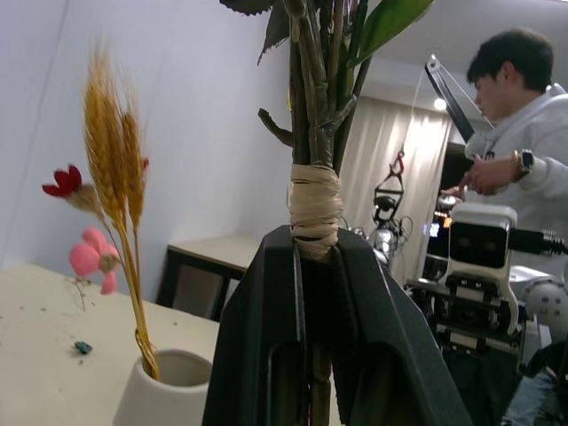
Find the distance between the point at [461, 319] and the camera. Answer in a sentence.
From the lens, the point at [461, 319] is about 0.27 metres away.
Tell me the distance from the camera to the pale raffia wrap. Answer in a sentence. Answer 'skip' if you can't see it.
From the viewpoint of this photo, the pale raffia wrap is 0.08 metres away.
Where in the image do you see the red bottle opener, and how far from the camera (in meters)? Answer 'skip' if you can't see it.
skip
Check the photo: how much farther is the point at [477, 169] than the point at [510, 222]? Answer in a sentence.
The point at [477, 169] is more remote from the camera than the point at [510, 222] by 0.63 metres.
